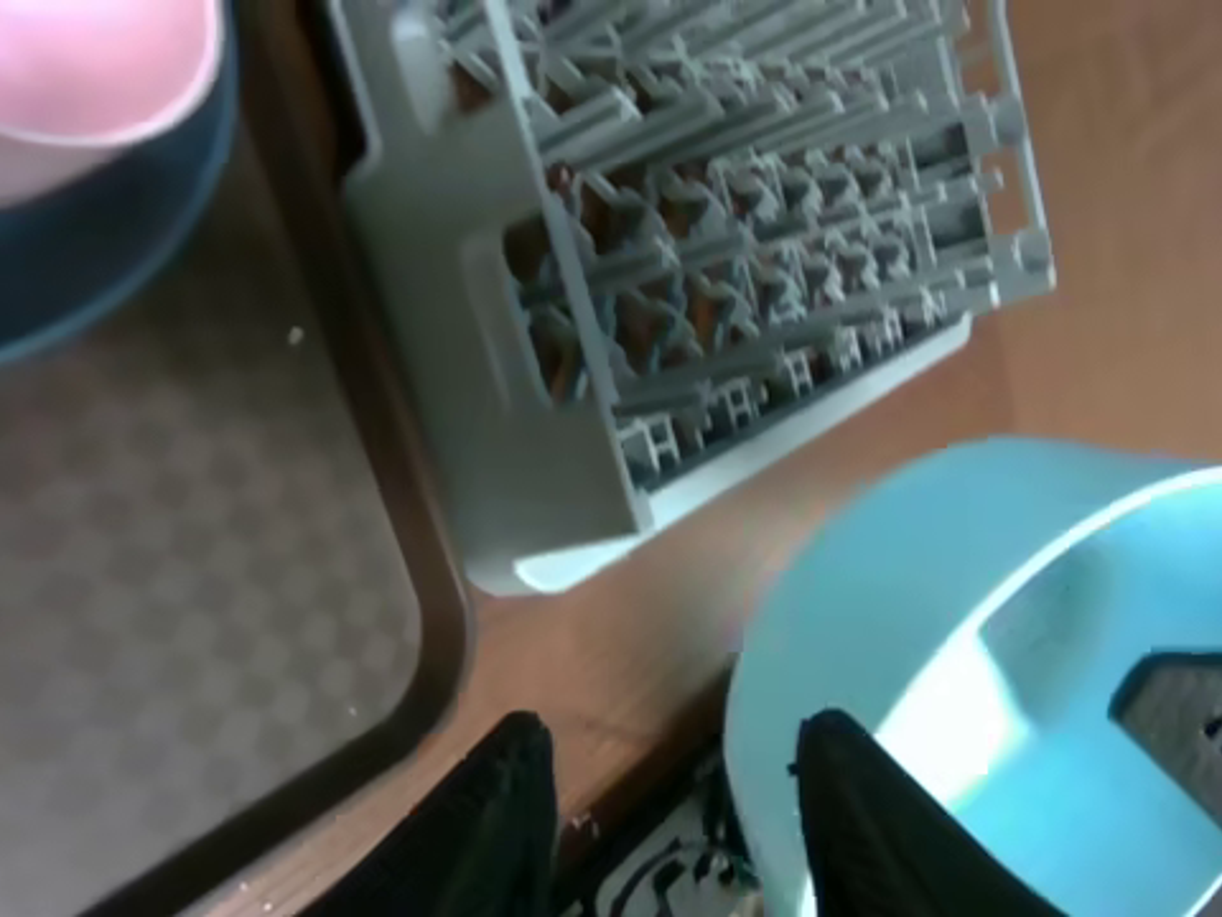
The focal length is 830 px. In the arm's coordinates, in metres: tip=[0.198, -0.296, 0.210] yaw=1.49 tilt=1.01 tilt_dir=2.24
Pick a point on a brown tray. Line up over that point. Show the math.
Brown tray: pixel (105, 587)
Going straight down, the gripper lands at: (89, 646)
Offset right in the picture ≈ 0.003 m
Offset up in the picture ≈ 0.017 m
Picture right, in the arm's axes = (cos(yaw), sin(yaw)) = (cos(1.49), sin(1.49)) = (0.081, 0.997)
Picture up, in the arm's axes = (-sin(yaw), cos(yaw)) = (-0.997, 0.081)
Move = offset right × picture right + offset up × picture up = 0.003 × (0.081, 0.997) + 0.017 × (-0.997, 0.081) = (-0.017, 0.004) m
Target = tip + move = (0.198, -0.296) + (-0.017, 0.004) = (0.181, -0.292) m
Distance to move = √((-0.017)² + 0.004²) = 0.017 m
Lined up to begin with (within 0.02 m)? 0.017 < 0.02, so yes
